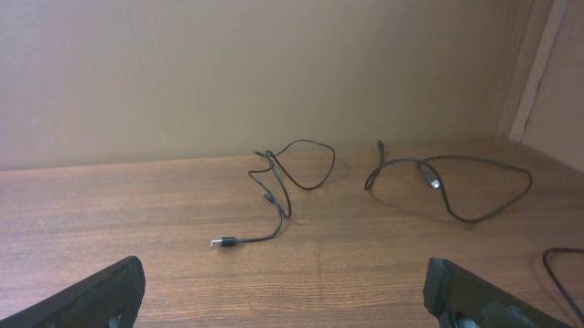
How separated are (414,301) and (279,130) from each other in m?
0.414

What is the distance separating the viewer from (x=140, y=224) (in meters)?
0.425

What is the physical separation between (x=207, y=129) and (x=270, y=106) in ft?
0.455

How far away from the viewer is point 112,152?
0.618 m

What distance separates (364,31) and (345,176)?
0.271 meters

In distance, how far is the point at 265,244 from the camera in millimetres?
376

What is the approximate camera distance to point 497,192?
46.0 centimetres

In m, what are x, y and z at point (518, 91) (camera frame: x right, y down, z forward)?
(0.471, -0.151, 0.616)

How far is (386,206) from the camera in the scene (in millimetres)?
440

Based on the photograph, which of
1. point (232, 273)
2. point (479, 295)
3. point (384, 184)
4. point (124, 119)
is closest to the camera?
point (479, 295)

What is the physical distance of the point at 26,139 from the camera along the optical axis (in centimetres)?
59.3

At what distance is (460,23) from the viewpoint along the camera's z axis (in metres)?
0.550

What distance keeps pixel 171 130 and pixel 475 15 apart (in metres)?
0.624

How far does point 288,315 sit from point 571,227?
38.0 centimetres

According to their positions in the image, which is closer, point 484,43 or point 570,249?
point 570,249

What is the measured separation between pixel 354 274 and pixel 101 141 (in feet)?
1.858

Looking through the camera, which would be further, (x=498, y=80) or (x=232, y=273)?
(x=498, y=80)

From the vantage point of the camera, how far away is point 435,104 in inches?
24.34

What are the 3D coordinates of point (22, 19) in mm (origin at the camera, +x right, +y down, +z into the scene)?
(-463, -249, 502)

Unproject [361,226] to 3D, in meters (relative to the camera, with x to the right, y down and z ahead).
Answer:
(0.093, 0.084, 0.400)

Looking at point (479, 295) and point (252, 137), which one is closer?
point (479, 295)

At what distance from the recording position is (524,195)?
0.449 metres

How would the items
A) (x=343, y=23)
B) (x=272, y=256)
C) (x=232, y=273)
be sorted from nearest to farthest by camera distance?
(x=232, y=273) < (x=272, y=256) < (x=343, y=23)
